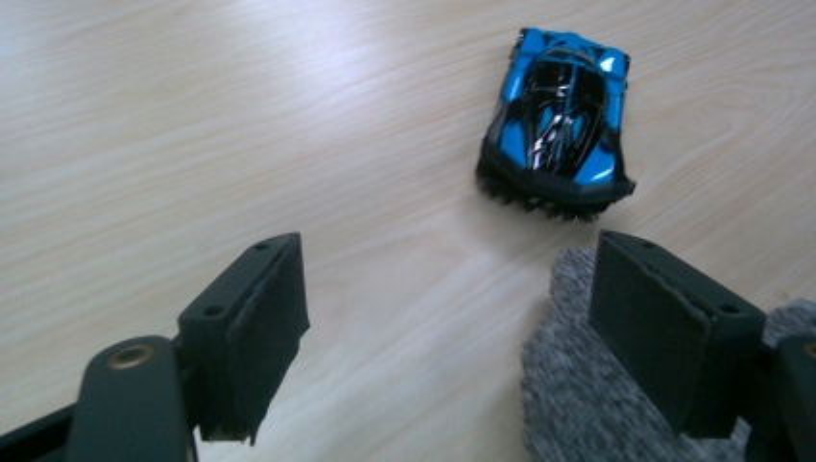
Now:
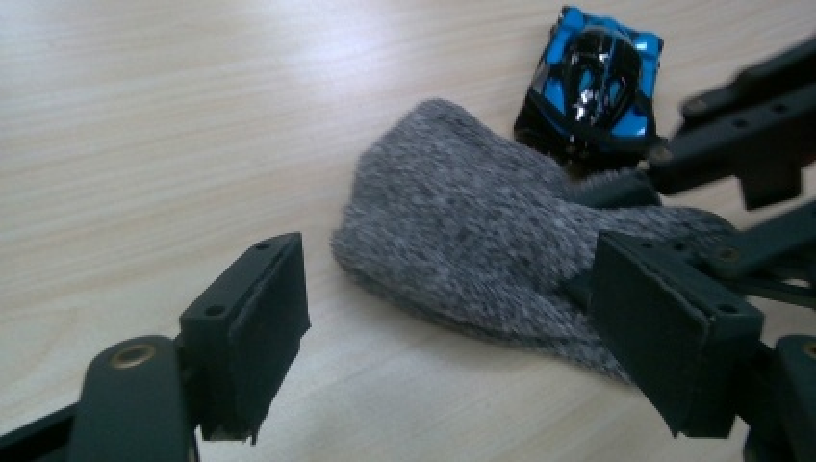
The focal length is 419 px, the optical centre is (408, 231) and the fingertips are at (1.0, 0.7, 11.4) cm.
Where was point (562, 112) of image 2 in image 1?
[522, 161]
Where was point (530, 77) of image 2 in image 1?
[491, 112]
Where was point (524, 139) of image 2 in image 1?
[486, 189]
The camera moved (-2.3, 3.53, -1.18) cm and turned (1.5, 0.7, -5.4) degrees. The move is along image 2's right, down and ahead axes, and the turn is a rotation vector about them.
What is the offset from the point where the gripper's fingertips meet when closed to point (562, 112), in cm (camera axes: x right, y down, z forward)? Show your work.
Match in image 1: (522, 161)
Lens distortion: small
Without the rotation = (522, 161) rotated by (-1.5, -0.7, 5.4) degrees = (522, 183)
Disparity in y = 183 - 112 = 71 px
Pixels from centre = 183 - 231 = -48 px
Depth = (focal length * move down - pixels from centre * move ahead) / disparity = (419 * 3.53 - (-48) * (-1.18)) / 71 = (1479.07 - 56.64) / 71 = 1422.43 / 71 = 20.0 cm
Right of the camera = (x - centre x) * depth / focal length = (562 - 408) * 20.0 / 419 = 7.4 cm
Down from the camera = (y - centre y) * depth / focal length = (112 - 231) * 20.0 / 419 = -5.7 cm
From the fingertips = (right, down, depth) - fingertips = (7.4, -5.7, 20.0) - (1.0, 0.7, 11.4) = (6.4, -6.4, 8.6) cm
Would closing now pinch that exact spot? no
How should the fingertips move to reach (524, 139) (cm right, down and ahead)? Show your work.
Match in image 1: (486, 189)
Lens distortion: small
Without the rotation = (486, 189) rotated by (-1.5, -0.7, 5.4) degrees = (484, 207)
Disparity in y = 207 - 139 = 68 px
Pixels from centre = 207 - 231 = -24 px
Depth = (focal length * move down - pixels from centre * move ahead) / disparity = (419 * 3.53 - (-24) * (-1.18)) / 68 = (1479.07 - 28.32) / 68 = 1450.75 / 68 = 21.3 cm
Right of the camera = (x - centre x) * depth / focal length = (524 - 408) * 21.3 / 419 = 5.9 cm
Down from the camera = (y - centre y) * depth / focal length = (139 - 231) * 21.3 / 419 = -4.7 cm
From the fingertips = (right, down, depth) - fingertips = (5.9, -4.7, 21.3) - (1.0, 0.7, 11.4) = (4.9, -5.4, 9.9) cm
Would closing now pinch that exact spot? no
